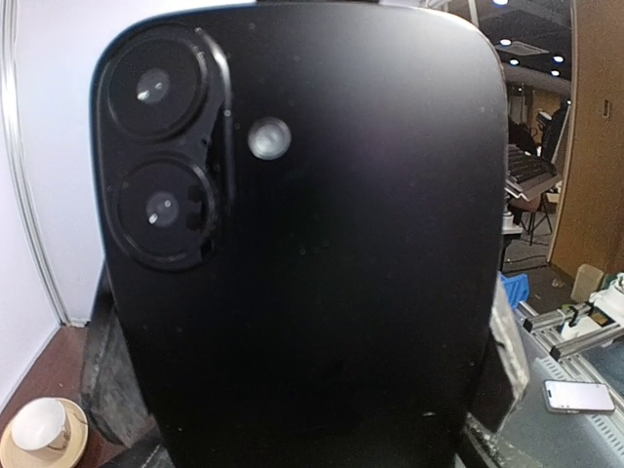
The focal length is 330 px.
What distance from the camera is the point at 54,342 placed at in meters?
0.630

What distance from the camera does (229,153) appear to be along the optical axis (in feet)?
0.141

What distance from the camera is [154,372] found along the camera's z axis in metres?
0.052

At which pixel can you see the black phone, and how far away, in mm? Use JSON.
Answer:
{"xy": [312, 253], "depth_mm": 47}

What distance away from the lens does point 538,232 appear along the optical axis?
3217 mm

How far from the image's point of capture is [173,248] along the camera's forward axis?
46 millimetres

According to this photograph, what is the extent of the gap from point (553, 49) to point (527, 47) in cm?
43.6

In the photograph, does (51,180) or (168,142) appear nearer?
(168,142)

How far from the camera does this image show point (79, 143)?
60.0 centimetres

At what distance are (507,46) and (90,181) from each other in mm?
4501

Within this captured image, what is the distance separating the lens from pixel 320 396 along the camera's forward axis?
5.4 cm

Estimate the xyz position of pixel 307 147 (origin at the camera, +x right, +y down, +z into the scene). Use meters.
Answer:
(-0.002, -0.013, 0.043)

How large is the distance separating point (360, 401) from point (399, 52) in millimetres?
59

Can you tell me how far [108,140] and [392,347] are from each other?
0.057 meters

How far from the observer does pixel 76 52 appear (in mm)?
517

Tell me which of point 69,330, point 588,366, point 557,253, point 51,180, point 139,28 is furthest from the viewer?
point 557,253

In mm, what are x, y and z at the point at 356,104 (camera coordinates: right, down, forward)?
(5, -19, 43)

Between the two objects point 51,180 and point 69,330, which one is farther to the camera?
point 69,330
